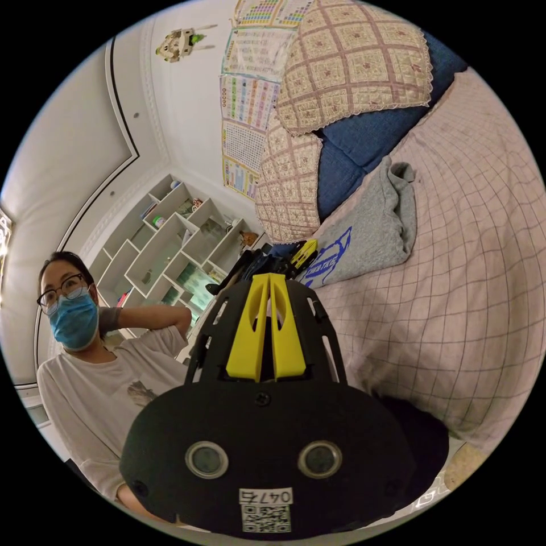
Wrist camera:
Operator: Please report the distance between the lens and the spot at pixel [300, 295]. A rough figure will do.
Robot: 0.1 metres or so.
Operator: How far into the scene is the spot at pixel [129, 280], counting from the camera? A rough figure will do.
Robot: It's about 1.9 metres away.
Operator: How far from the camera would you say the spot at pixel [356, 361] is? A rough figure will do.
Robot: The spot at pixel [356, 361] sits about 0.2 metres away.
